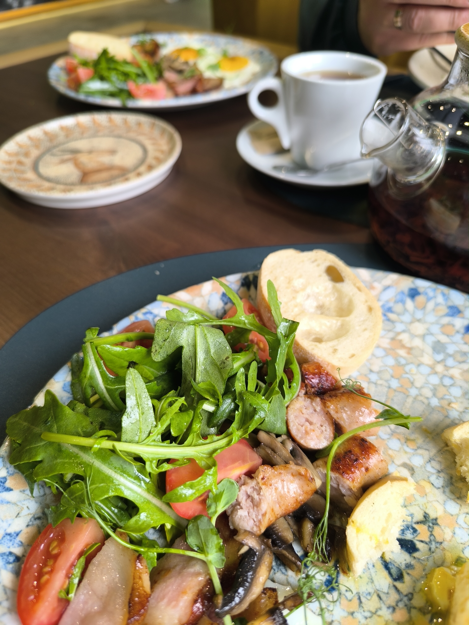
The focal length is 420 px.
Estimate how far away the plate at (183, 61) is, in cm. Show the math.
Edge pixels: (48, 70), (275, 70)
True size ≈ 28.8 cm
Size in pixels = 275 - 48 = 227 px
Depth = focal length * true size / size in pixels = 420 * 28.8 / 227 = 53.3 cm
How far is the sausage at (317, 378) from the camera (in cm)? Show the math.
Edge pixels: (304, 381), (337, 381)
True size ≈ 1.5 cm
Size in pixels = 337 - 304 = 33 px
Depth = focal length * true size / size in pixels = 420 * 1.5 / 33 = 19.1 cm
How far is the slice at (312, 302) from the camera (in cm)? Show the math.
Edge pixels: (330, 252), (331, 373)
True size ≈ 6.4 cm
Size in pixels = sqrt((331 - 330)^2 + (373 - 252)^2) = 121 px
Depth = focal length * true size / size in pixels = 420 * 6.4 / 121 = 22.2 cm
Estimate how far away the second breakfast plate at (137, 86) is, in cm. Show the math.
Edge pixels: (50, 69), (275, 72)
True size ≈ 28.6 cm
Size in pixels = sqrt((275 - 50)^2 + (72 - 69)^2) = 225 px
Depth = focal length * true size / size in pixels = 420 * 28.6 / 225 = 53.4 cm
